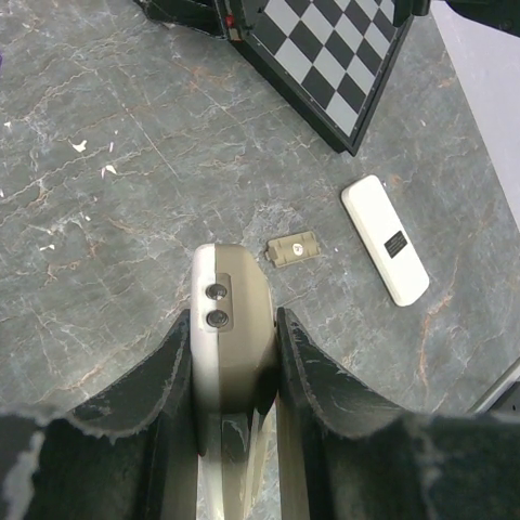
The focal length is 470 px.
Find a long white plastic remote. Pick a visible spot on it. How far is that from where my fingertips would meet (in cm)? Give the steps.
Where the fingertips would meet: pixel (239, 319), depth ≈ 14.9 cm
Long white plastic remote: pixel (364, 197), depth ≈ 46.5 cm
Forward = object depth - fingertip depth = 46.5 - 14.9 = 31.6 cm
Right of the fingertips ≈ 12.0 cm
Down from the fingertips ≈ -8.2 cm
Total distance = √(forward² + right² + down²) = √(31.6² + 12.0² + (-8.2)²) = 34.8 cm
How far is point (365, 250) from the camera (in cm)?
47.3
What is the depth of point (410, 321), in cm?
48.6
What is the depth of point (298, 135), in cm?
45.5
